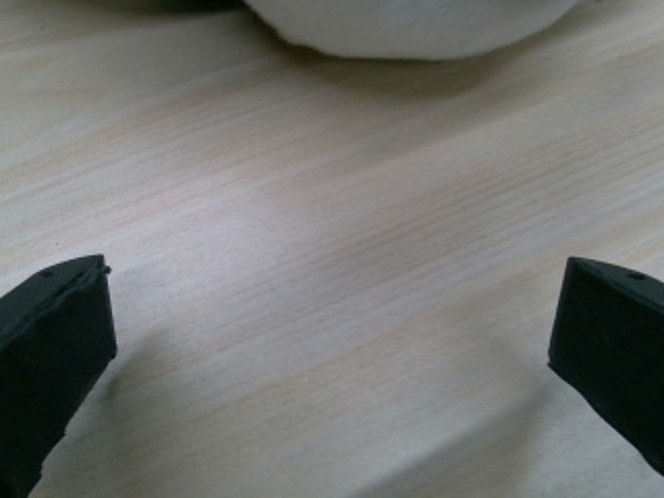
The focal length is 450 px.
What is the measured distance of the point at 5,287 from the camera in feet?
0.335

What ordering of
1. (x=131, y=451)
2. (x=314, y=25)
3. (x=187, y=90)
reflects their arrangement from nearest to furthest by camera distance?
(x=131, y=451) → (x=314, y=25) → (x=187, y=90)

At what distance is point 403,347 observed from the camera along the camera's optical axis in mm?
106

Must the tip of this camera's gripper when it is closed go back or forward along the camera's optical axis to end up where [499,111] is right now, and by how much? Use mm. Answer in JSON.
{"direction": "forward", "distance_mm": 28}

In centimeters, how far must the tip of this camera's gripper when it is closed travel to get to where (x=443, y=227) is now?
3.3

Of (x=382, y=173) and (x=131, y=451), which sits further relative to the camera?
(x=382, y=173)

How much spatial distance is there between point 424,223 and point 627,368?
0.057 m

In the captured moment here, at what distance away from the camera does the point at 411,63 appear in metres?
0.147

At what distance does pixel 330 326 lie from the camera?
0.348 ft

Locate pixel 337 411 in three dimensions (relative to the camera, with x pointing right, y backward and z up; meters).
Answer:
(0.001, -0.098, -0.035)

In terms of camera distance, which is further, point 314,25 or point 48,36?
point 48,36

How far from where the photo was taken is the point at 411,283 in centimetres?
11.3

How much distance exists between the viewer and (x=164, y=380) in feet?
0.317

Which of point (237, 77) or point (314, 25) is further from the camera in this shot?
point (237, 77)

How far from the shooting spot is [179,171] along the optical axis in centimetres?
12.1

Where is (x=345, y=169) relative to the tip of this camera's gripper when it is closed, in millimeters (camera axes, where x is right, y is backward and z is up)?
(4, -13, 29)

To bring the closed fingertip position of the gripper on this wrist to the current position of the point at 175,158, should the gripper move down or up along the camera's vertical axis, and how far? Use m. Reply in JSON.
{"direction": "up", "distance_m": 0.032}

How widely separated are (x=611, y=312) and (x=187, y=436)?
0.271 feet

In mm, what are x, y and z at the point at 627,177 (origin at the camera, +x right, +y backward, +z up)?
(82, -134, 20)

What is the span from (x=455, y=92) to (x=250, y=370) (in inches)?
4.09

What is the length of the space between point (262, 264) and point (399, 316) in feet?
0.116

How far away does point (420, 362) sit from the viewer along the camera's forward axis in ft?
0.342

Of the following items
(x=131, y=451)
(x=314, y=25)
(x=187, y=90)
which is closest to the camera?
(x=131, y=451)

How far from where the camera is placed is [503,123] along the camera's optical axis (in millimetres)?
139

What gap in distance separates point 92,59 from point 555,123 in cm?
14.5

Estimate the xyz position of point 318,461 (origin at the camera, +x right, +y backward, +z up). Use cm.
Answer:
(-0.3, -9.3, -4.4)

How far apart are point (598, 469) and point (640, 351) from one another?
1.54 inches
